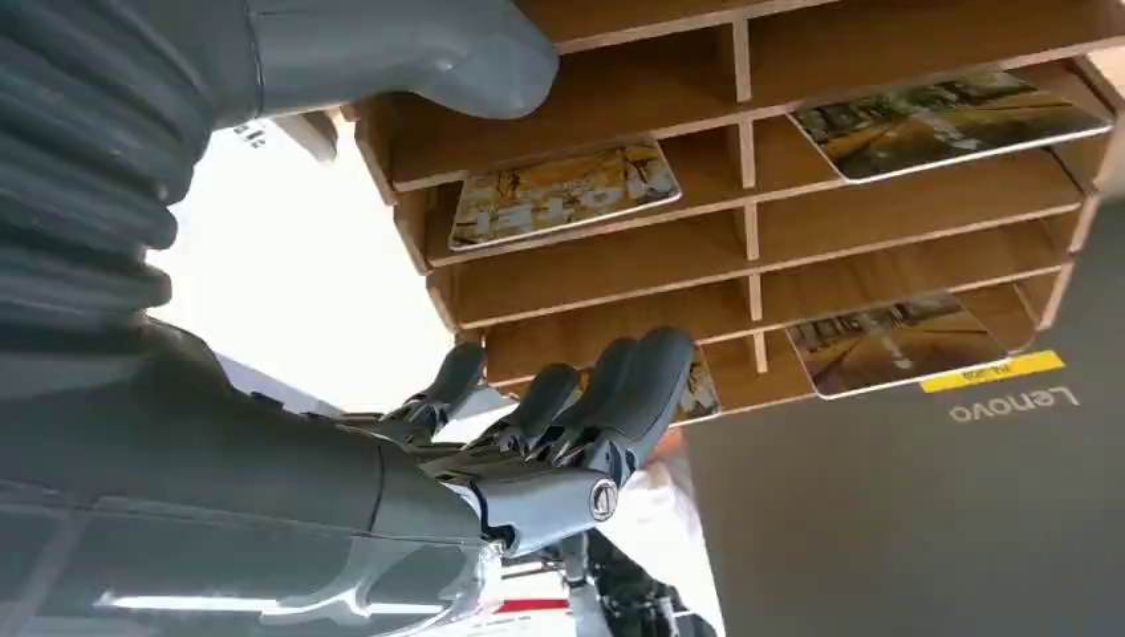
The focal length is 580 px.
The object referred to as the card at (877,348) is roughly 5 cm long.
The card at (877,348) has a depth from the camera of 18 cm.
